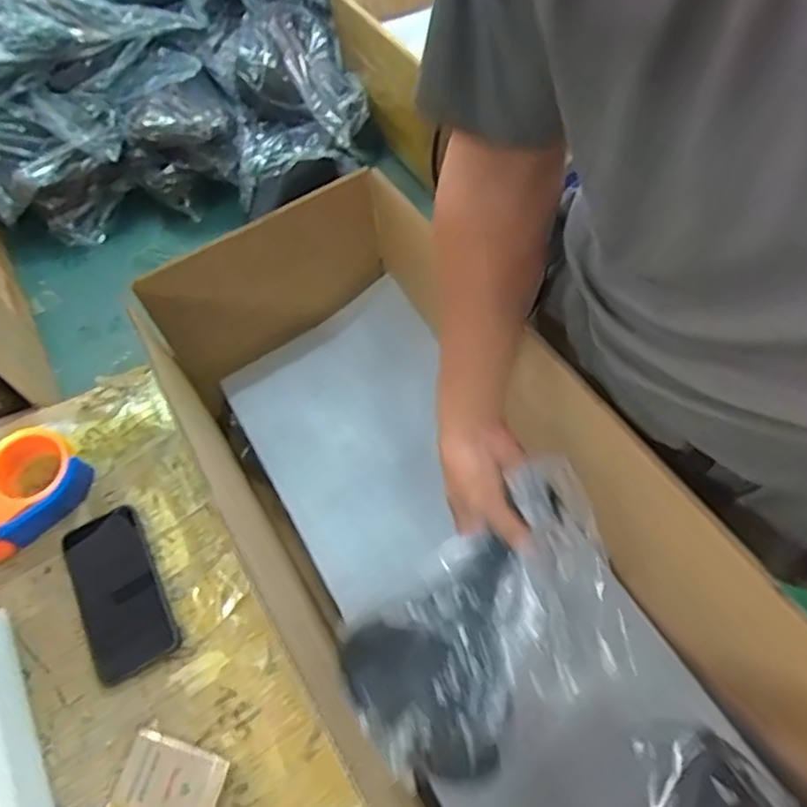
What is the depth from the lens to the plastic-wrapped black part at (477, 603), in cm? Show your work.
Opposite edges: (369, 738), (596, 522)
Real size across the view ≈ 26.8 cm
Size in pixels = sqrt((596 - 369)^2 + (738 - 522)^2) = 313 px
Focal length ≈ 640 px
Distance from the camera = focal length * real size / size in pixels = 640 * 26.8 / 313 = 54.8 cm
